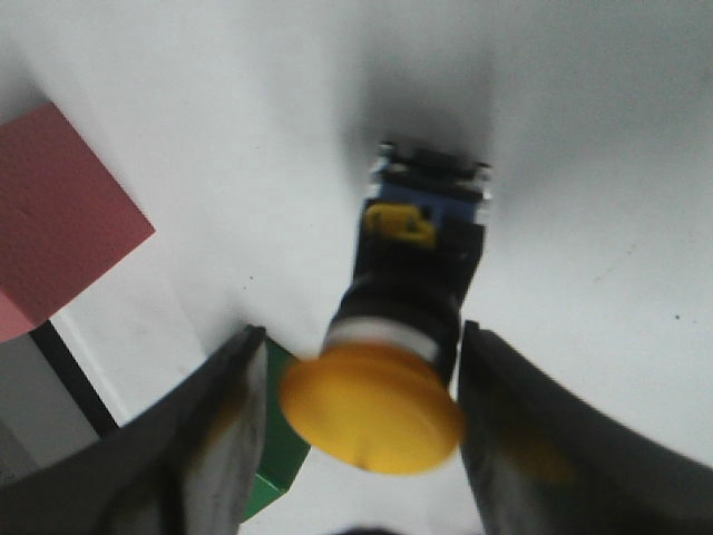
Query: What's the depth to the surface at (158, 240)?
Result: 22.1 cm, roughly.
Query: What's the depth to the surface at (537, 351)?
Result: 17.4 cm, roughly.
Query: What's the depth to the surface at (9, 275)?
Result: 17.1 cm, roughly.
Query: What's the depth to the surface at (547, 394)?
Result: 9.0 cm, roughly.
